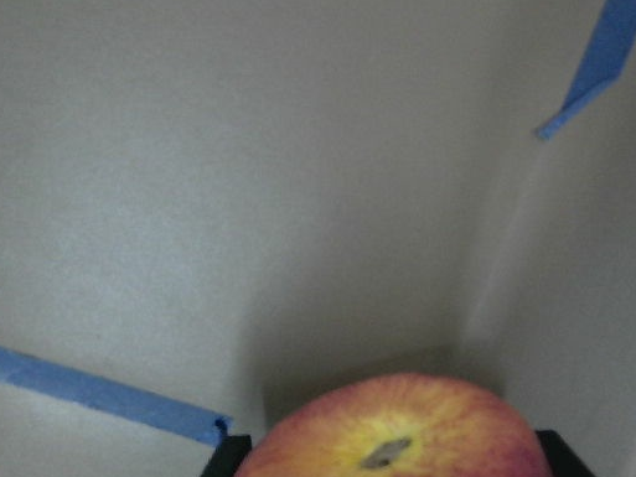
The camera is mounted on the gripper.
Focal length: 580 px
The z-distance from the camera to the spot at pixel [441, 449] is 11.4 centimeters.
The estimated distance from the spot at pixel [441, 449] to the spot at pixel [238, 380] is 5.9 centimeters.
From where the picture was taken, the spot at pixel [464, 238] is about 14.0 centimeters away.
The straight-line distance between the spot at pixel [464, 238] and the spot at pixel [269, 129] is 5.4 centimeters.
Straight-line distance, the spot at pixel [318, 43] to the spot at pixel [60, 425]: 12.0 centimeters.
